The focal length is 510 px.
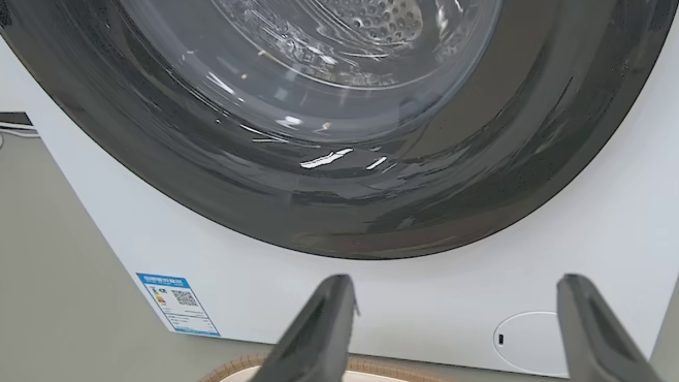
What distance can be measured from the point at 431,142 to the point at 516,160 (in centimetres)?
6.7

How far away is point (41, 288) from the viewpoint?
2.980 ft

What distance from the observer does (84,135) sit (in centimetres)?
53.2

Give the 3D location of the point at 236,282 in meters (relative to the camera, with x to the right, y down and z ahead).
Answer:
(-0.115, 0.106, 0.616)

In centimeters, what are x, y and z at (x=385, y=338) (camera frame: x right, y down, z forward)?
(5.4, 17.5, 60.0)

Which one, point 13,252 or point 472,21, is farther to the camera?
point 13,252

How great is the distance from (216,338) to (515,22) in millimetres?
599

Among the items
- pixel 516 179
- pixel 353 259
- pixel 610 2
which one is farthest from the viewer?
pixel 353 259

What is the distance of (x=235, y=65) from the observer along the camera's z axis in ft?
1.45

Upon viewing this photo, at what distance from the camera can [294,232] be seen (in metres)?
0.48

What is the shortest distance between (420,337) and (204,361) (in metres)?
0.30

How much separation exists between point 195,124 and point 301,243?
136 mm

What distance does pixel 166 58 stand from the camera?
446 millimetres

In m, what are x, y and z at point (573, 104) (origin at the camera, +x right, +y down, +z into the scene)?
(0.146, -0.055, 0.299)

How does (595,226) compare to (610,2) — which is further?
(595,226)

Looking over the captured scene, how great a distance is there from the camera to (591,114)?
29.5 cm

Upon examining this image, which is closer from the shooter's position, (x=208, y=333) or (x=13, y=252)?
(x=208, y=333)

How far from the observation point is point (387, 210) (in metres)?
0.42

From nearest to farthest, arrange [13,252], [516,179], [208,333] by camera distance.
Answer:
[516,179]
[208,333]
[13,252]

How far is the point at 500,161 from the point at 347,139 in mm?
132

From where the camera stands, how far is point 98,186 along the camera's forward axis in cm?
57.8

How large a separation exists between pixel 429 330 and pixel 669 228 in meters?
0.28

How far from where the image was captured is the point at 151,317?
79.7 cm
